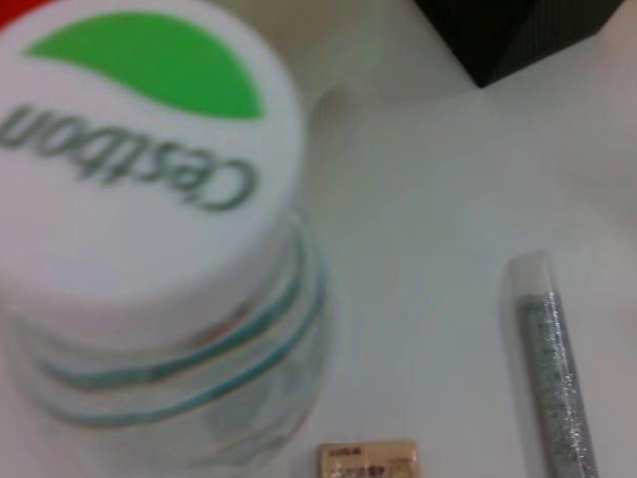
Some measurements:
For the log: distance between the pen holder near (x=517, y=19) and pixel (x=376, y=256)? 10.3 centimetres
Which has the lower depth value, the bottle cap near (x=123, y=144) or the eraser near (x=366, y=468)? the bottle cap
Find the distance between the eraser near (x=366, y=468) and the bottle cap near (x=123, y=144). 17.3 centimetres
Any idea how far pixel (x=376, y=361) is from the art knife near (x=554, y=383)? 6.3 centimetres
What's the as-the-crow-flies distance from pixel (x=634, y=330) to pixel (x=612, y=220)? 4.6 centimetres
What's the camera depth reading for pixel (x=612, y=220)? 26.1 centimetres
For pixel (x=94, y=229) and pixel (x=375, y=400), which is farther from the camera? pixel (x=375, y=400)
